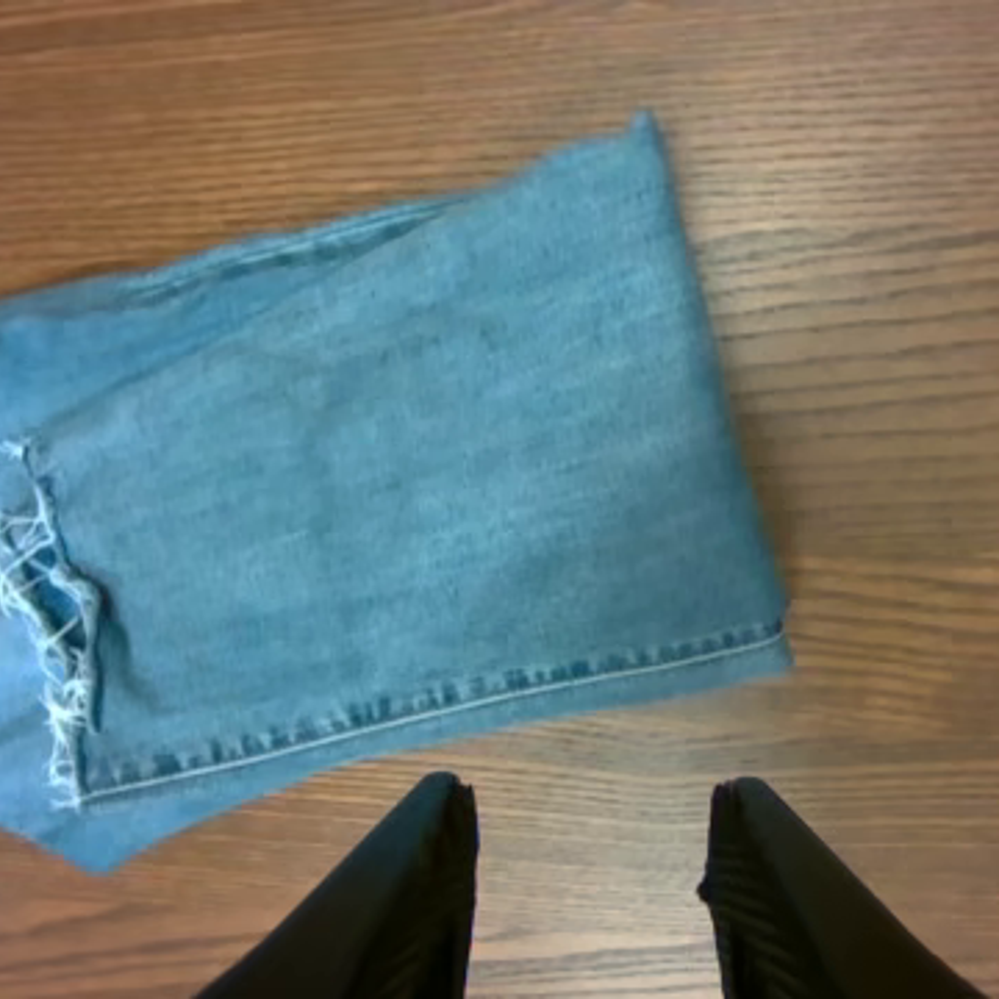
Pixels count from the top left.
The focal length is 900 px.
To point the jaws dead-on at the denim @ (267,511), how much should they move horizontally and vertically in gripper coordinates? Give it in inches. 5.0 inches left and 3.1 inches down
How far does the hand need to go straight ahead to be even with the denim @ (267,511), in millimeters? 242 millimeters
